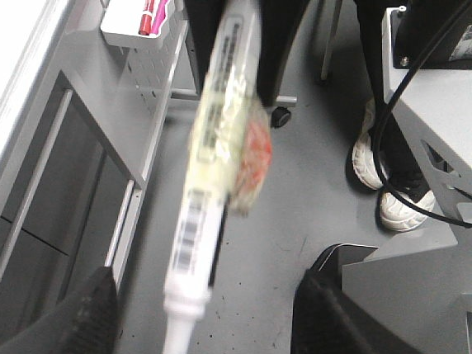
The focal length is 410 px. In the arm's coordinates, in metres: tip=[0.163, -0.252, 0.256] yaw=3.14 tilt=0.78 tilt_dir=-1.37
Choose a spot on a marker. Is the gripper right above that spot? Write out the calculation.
Marker: pixel (208, 182)
Spot straight below the gripper: (207, 297)
Offset right in the picture: about 0.002 m
Offset up in the picture: about 0.029 m
Picture right, in the arm's axes = (cos(yaw), sin(yaw)) = (cos(3.14), sin(3.14)) = (-1.000, 0.002)
Picture up, in the arm's axes = (-sin(yaw), cos(yaw)) = (-0.002, -1.000)
Move = offset right * picture right + offset up * picture up = 0.002 * (-1.000, 0.002) + 0.029 * (-0.002, -1.000) = (-0.002, -0.029) m
New position = tip + move = (0.163, -0.252) + (-0.002, -0.029) = (0.161, -0.281) m
Length of the move = sqrt((-0.002)^2 + (-0.029)^2) = 0.029 m
Lined up (within 0.02 m)? 0.029 >= 0.02, so no
